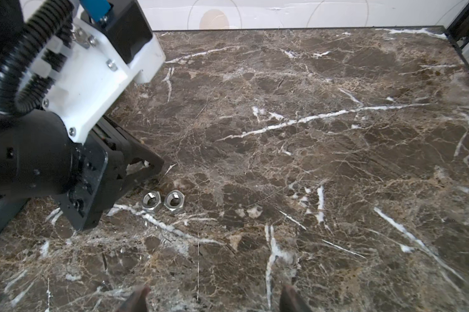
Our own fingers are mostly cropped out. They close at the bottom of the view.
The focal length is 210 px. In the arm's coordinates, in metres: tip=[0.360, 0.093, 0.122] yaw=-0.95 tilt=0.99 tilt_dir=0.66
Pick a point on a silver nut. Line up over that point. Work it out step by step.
Silver nut: pixel (174, 199)
Where the gripper would land: (221, 304)
Gap right in the picture ≈ -0.051 m
Gap up in the picture ≈ 0.097 m
Picture right, in the arm's axes = (cos(yaw), sin(yaw)) = (cos(-0.95), sin(-0.95)) = (0.582, -0.813)
Picture up, in the arm's axes = (-sin(yaw), cos(yaw)) = (0.813, 0.582)
Move = gap right × picture right + gap up × picture up = -0.051 × (0.582, -0.813) + 0.097 × (0.813, 0.582) = (0.049, 0.098) m
Goal = tip + move = (0.360, 0.093) + (0.049, 0.098) = (0.409, 0.191) m
Distance to move = √(0.049² + 0.098²) = 0.110 m
Lined up before the move (within 0.02 m)? 0.110 ≥ 0.02, so no
